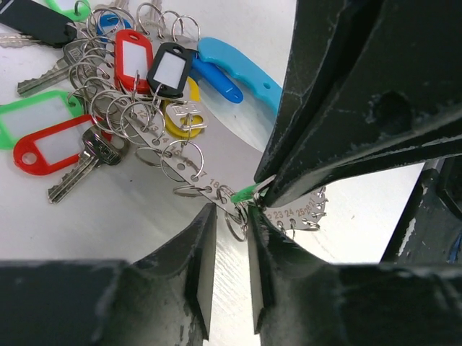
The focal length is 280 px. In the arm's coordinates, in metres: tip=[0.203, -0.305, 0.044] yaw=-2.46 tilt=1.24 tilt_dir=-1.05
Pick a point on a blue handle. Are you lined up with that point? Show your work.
Blue handle: at (215, 52)
Spot straight below the gripper: (230, 208)
Gap right in the picture ≈ -0.002 m
Gap up in the picture ≈ 0.120 m
Picture right, in the arm's axes = (cos(yaw), sin(yaw)) = (cos(-2.46), sin(-2.46)) = (-0.777, -0.630)
Picture up, in the arm's axes = (-sin(yaw), cos(yaw)) = (0.630, -0.777)
Move = gap right * picture right + gap up * picture up = -0.002 * (-0.777, -0.630) + 0.120 * (0.630, -0.777) = (0.077, -0.092) m
Target = tip + move = (0.203, -0.305) + (0.077, -0.092) = (0.280, -0.397) m
Distance to move = sqrt(0.077^2 + (-0.092)^2) = 0.120 m
Lined up (within 0.02 m)? 0.120 >= 0.02, so no
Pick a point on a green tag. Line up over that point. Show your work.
Green tag: at (24, 117)
Spot straight below the gripper: (230, 208)
Gap right in the picture ≈ -0.106 m
Gap up in the picture ≈ 0.046 m
Picture right, in the arm's axes = (cos(yaw), sin(yaw)) = (cos(-2.46), sin(-2.46)) = (-0.777, -0.630)
Picture up, in the arm's axes = (-sin(yaw), cos(yaw)) = (0.630, -0.777)
Move = gap right * picture right + gap up * picture up = -0.106 * (-0.777, -0.630) + 0.046 * (0.630, -0.777) = (0.111, 0.031) m
Target = tip + move = (0.203, -0.305) + (0.111, 0.031) = (0.314, -0.274) m
Distance to move = sqrt(0.111^2 + 0.031^2) = 0.115 m
Lined up already (within 0.02 m)? 0.115 >= 0.02, so no
